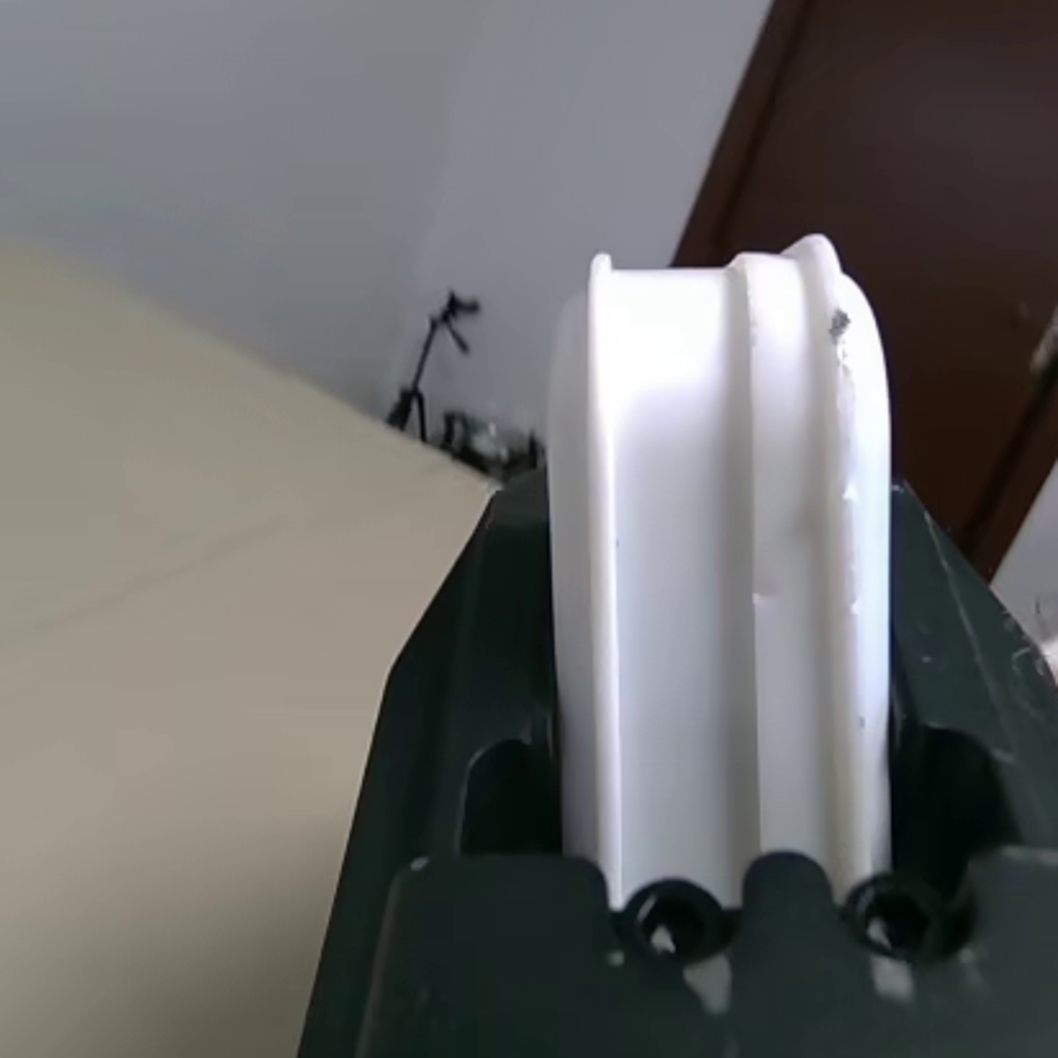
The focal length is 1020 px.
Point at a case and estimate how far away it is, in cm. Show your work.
Location: (728, 579)
Edge pixels: (552, 580), (888, 564)
Apparent span = √((888 − 552)² + (580 − 564)²) = 336 px
Physical span ≈ 2.8 cm
Depth = focal length × physical span ÷ apparent span = 1020 × 2.8 ÷ 336 = 8.5 cm
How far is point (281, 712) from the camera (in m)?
0.508
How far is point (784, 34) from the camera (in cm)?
230.8
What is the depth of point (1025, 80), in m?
2.234
